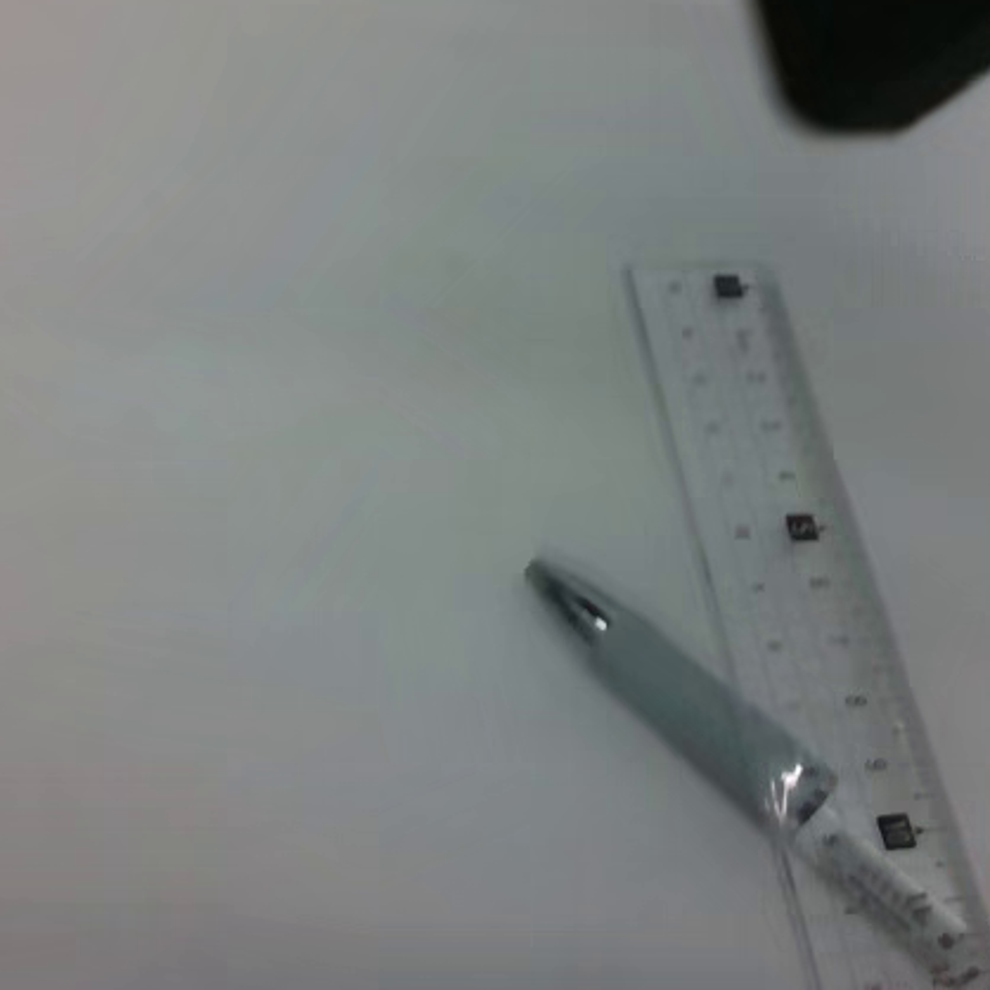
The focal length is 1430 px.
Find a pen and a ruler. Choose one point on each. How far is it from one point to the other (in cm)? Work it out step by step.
Pen: at (728, 740), depth ≈ 21.3 cm
Ruler: at (806, 635), depth ≈ 22.7 cm
Gap in the image plane ≈ 2.0 cm
Depth gap = 22.7 − 21.3 = 1.4 cm
Distance = √(gap in the image plane² + depth gap²) = √(2.0² + 1.4²) = 2.4 cm
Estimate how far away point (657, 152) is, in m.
0.269
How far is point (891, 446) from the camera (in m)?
0.246
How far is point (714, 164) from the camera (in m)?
0.270
